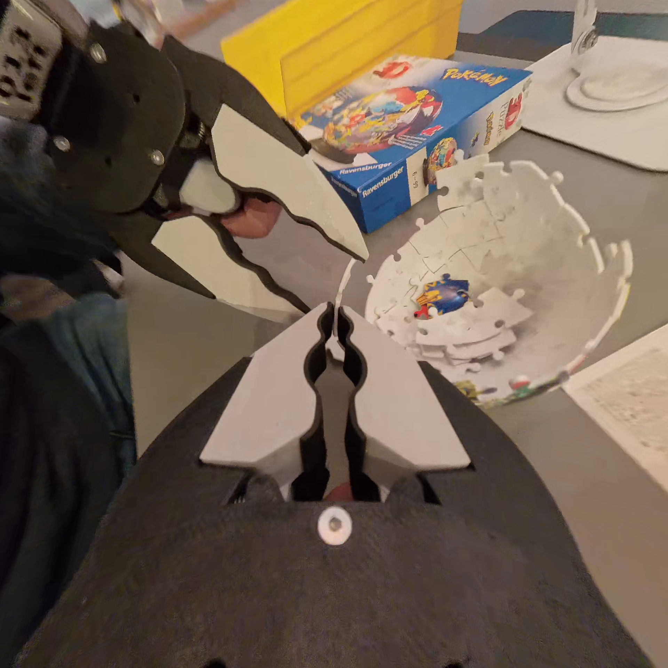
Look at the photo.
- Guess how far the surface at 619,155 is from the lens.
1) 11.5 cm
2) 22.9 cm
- 2) 22.9 cm
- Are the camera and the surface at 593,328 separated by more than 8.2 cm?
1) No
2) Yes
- 2) Yes
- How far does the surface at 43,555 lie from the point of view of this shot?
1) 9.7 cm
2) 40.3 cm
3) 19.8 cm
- 3) 19.8 cm
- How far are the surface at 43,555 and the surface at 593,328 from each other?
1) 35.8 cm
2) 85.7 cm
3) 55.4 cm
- 1) 35.8 cm
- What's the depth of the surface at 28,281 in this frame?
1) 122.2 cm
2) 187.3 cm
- 2) 187.3 cm
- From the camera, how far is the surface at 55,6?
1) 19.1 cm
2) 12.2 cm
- 2) 12.2 cm
